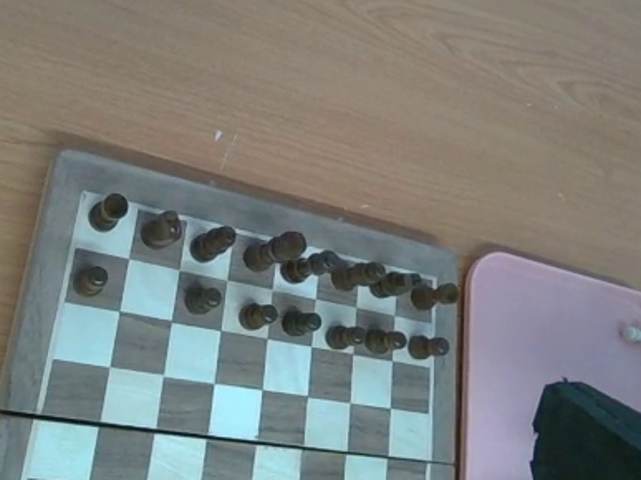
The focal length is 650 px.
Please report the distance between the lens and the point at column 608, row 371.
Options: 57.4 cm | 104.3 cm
57.4 cm
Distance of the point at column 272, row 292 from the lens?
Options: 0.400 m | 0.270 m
0.400 m
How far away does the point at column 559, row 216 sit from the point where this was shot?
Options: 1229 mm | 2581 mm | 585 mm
585 mm
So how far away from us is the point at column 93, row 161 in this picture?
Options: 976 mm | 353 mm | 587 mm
353 mm
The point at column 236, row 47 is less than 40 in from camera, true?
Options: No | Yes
Yes
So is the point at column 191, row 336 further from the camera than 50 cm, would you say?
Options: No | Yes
No
